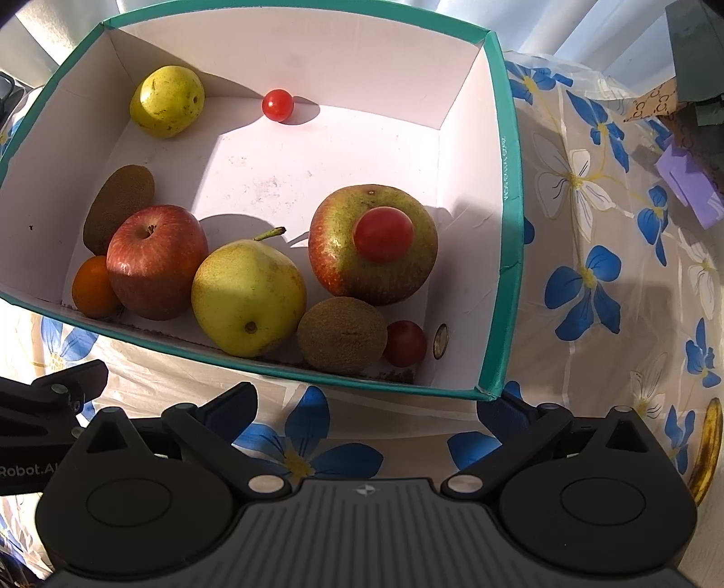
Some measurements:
**Question:** How far from the camera would you say the spot at (284, 112) is? I need it in centimeters.
**Answer:** 21.7 centimeters

**Question:** How far from the camera would you say the spot at (256, 231) is? I need it in centimeters.
**Answer:** 21.4 centimeters

**Question:** How far from the camera would you say the spot at (383, 64) is? I need it in centimeters.
**Answer:** 18.7 centimeters

**Question:** How far from the camera would you say the spot at (102, 446) is? I need it in centimeters.
**Answer:** 6.0 centimeters

**Question:** How far from the camera would you say the spot at (454, 54) is? I need it in centimeters.
**Answer:** 16.5 centimeters

**Question:** How far from the camera would you say the spot at (516, 232) is? I need it in centimeters.
**Answer:** 11.6 centimeters

**Question:** The spot at (271, 241): less than 30 centimeters from camera? Write 1 for yes and 0 for no.
**Answer:** 1

**Question:** How distant is the spot at (516, 232) from the spot at (271, 241)? I need it in centimeters.
**Answer:** 15.4 centimeters

